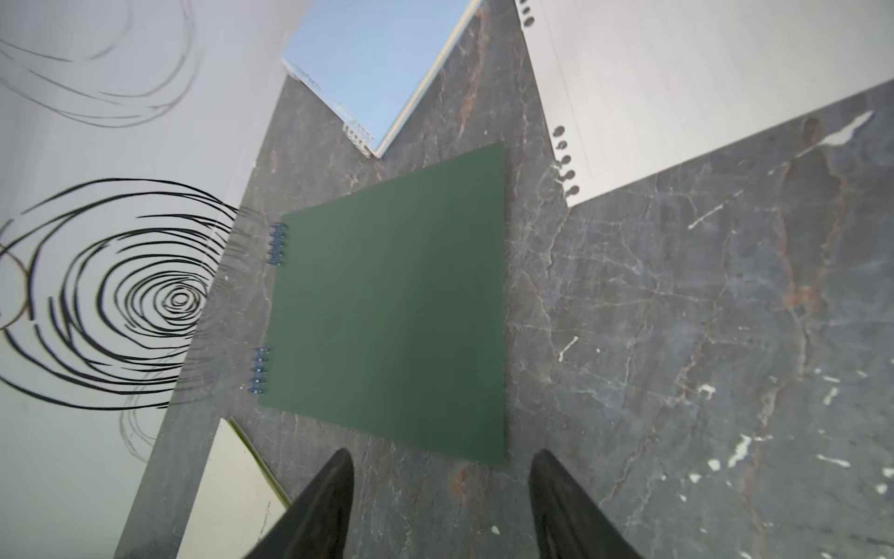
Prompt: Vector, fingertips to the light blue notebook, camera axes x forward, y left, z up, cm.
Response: [21.1, 7.5, 26.2]

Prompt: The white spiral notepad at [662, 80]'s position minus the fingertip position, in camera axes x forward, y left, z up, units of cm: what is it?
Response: [6.8, -11.4, 14.9]

